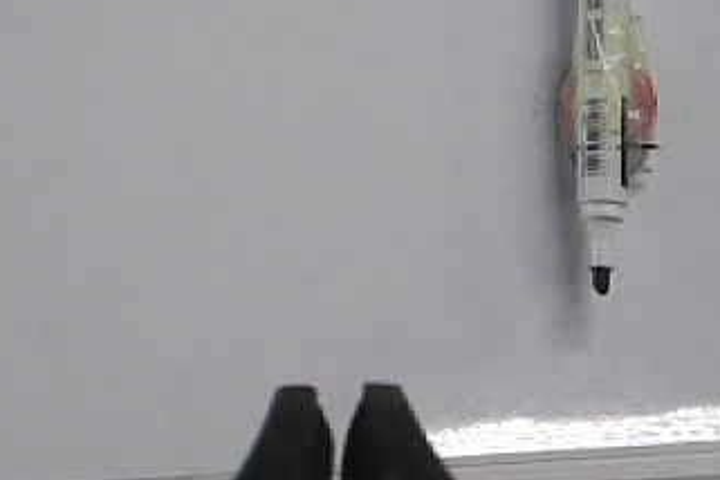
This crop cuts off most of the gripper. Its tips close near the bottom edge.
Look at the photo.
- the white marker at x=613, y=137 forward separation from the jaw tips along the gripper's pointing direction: 20.4 cm
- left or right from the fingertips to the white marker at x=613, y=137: right
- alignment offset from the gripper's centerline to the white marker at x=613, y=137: 8.3 cm to the right, 3.7 cm down
